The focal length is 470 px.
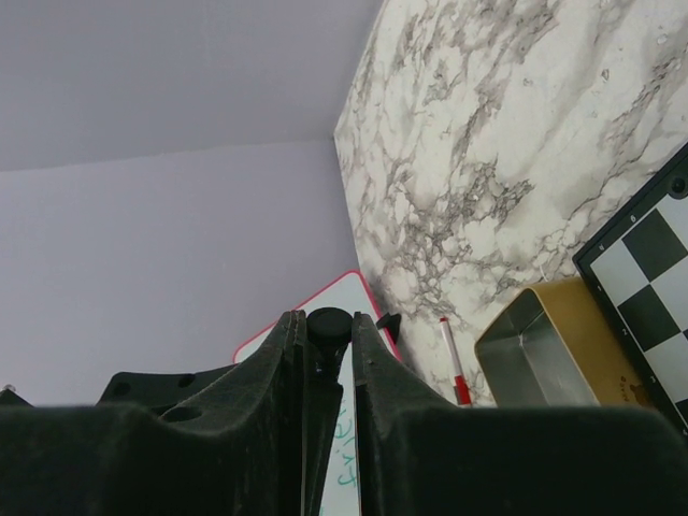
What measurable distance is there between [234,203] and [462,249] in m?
0.568

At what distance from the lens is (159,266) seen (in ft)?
2.919

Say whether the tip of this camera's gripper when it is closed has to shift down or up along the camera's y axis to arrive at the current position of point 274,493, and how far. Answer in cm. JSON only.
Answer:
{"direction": "down", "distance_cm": 1.7}

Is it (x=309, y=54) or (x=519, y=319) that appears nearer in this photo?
(x=519, y=319)

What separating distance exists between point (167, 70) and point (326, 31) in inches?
9.64

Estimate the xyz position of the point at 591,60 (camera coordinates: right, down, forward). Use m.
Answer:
(0.166, -0.132, 0.308)

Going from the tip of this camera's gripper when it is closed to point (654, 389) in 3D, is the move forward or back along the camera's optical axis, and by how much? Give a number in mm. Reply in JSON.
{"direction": "forward", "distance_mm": 128}

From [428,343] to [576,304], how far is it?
335 millimetres

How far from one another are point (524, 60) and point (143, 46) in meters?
0.515

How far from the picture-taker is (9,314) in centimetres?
81.9

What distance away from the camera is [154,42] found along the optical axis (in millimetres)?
638

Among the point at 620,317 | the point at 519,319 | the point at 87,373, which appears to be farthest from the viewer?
the point at 87,373

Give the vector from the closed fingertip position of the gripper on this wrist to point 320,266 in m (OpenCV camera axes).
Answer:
(-0.043, -0.003, 0.807)

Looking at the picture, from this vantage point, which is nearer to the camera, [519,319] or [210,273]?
[519,319]

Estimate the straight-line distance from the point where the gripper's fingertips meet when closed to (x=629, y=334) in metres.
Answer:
0.233

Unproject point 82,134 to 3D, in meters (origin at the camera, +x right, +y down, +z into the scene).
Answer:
(-0.461, -0.217, 0.821)

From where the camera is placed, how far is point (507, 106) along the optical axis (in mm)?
401

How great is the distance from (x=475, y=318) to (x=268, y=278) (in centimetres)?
51.4

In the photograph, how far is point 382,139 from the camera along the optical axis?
2.294 feet

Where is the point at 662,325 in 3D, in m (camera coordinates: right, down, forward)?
(0.184, 0.039, 0.265)

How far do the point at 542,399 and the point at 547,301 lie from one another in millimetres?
125

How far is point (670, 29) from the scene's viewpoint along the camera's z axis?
254mm

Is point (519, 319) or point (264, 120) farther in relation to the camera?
point (264, 120)

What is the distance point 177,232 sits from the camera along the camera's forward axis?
0.911 metres

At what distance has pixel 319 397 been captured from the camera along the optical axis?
0.440 ft

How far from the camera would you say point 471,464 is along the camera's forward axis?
0.031m

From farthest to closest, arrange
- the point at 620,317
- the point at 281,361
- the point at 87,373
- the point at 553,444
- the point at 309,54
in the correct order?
the point at 87,373 > the point at 309,54 > the point at 620,317 > the point at 281,361 > the point at 553,444
